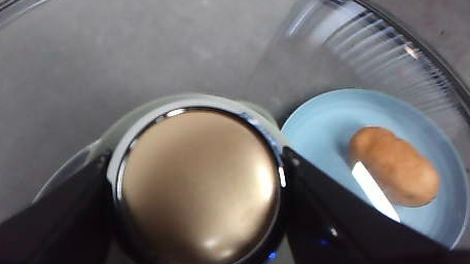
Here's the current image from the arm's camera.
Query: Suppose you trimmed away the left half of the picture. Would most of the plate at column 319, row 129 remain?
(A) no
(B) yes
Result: B
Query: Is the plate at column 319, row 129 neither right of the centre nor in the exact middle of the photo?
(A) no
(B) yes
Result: A
